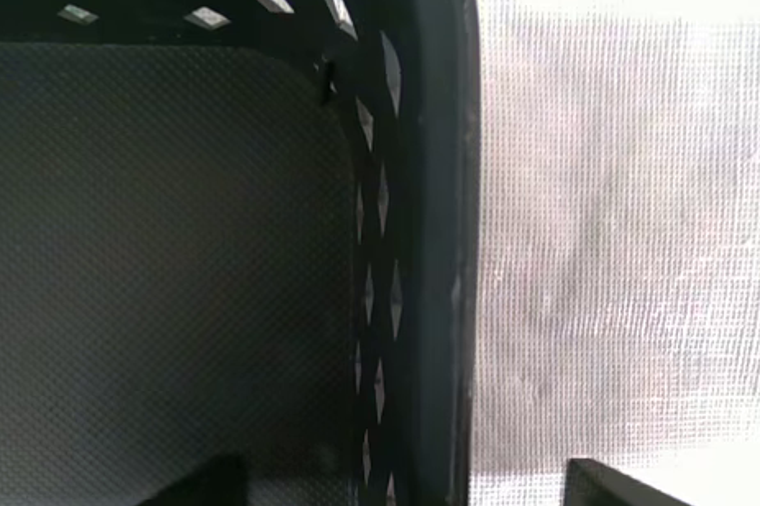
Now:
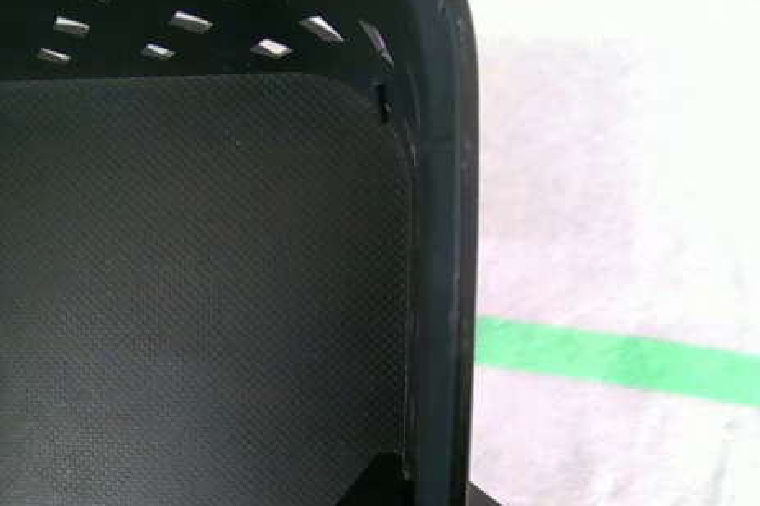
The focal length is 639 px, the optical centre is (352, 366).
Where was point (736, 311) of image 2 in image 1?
out of view
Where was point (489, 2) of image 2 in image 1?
out of view
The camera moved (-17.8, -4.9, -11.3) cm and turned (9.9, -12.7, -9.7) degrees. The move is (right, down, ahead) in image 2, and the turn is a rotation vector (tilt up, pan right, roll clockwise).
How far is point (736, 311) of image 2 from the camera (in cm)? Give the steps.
Match in image 1: out of view, so can't triangulate
Depth by eye ≈ 23.7 cm
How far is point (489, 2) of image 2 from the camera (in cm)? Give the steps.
Match in image 1: out of view, so can't triangulate
Depth by eye ≈ 25.7 cm
